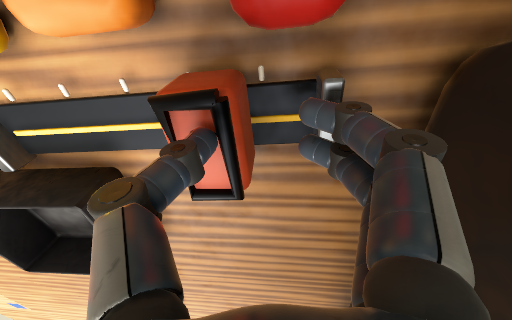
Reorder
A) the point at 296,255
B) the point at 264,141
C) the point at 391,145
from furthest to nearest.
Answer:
1. the point at 296,255
2. the point at 264,141
3. the point at 391,145

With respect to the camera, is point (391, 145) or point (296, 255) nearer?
point (391, 145)

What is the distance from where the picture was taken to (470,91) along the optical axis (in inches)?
4.72

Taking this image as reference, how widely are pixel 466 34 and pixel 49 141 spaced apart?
0.363 metres

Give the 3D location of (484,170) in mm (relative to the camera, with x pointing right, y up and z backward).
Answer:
(122, -6, -111)

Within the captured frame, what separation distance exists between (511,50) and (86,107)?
0.295 m

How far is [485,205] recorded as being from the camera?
112 mm

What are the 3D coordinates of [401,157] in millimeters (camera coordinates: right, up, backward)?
(44, 1, -64)

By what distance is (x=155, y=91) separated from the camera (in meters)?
0.176

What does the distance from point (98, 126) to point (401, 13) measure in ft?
0.832

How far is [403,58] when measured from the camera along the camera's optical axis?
148mm

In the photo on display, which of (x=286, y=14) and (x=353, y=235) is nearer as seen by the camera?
(x=286, y=14)

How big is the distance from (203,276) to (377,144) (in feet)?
1.351

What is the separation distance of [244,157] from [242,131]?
0.019 metres

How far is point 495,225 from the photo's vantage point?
107 mm

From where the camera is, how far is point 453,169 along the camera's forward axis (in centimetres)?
13.2

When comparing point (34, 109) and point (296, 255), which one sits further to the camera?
point (296, 255)

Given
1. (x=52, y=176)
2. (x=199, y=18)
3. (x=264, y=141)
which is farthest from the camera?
(x=52, y=176)

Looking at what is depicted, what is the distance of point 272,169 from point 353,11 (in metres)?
0.143

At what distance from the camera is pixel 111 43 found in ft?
0.519

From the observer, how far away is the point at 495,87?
10.7 cm

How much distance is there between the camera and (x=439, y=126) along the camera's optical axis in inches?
5.61

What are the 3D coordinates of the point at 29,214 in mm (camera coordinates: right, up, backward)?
(-322, -77, -297)
